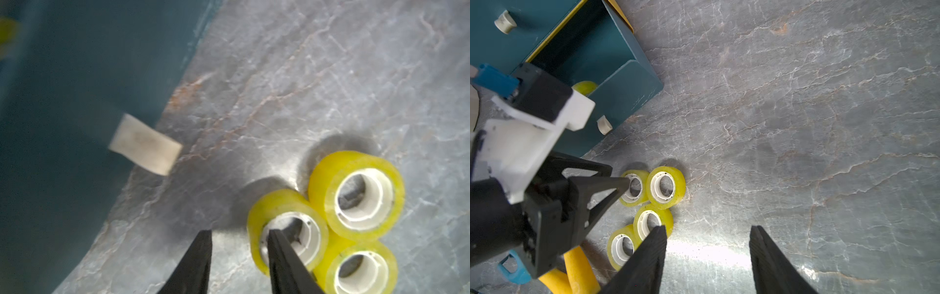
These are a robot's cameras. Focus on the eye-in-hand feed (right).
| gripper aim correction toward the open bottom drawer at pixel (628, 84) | 97 millimetres to the left, 58 millimetres up. |
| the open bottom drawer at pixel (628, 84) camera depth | 202 millimetres. |
